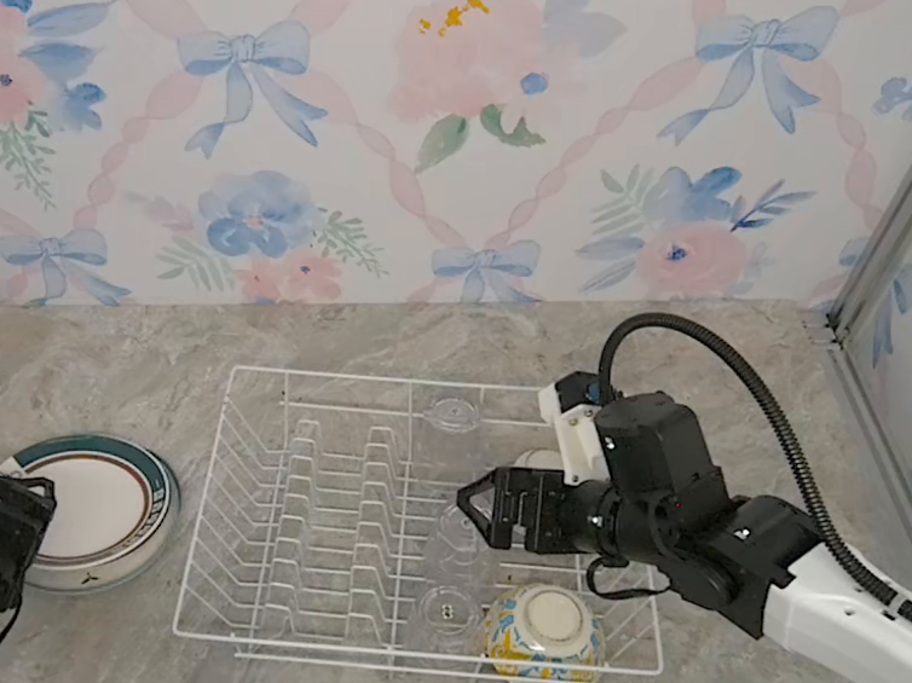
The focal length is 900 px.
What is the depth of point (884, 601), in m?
0.518
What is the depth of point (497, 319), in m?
1.225
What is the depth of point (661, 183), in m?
1.102
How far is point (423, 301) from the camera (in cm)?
124.2
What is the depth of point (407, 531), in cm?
100.2
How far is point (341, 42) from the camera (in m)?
0.961
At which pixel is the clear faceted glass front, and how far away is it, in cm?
(448, 614), 83.7 cm
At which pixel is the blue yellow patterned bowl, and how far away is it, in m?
(546, 640), 0.859 m
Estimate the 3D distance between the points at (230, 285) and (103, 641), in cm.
50.8
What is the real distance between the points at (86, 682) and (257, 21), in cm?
70.4
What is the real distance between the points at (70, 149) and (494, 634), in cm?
72.8
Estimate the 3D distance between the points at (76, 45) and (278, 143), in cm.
23.9
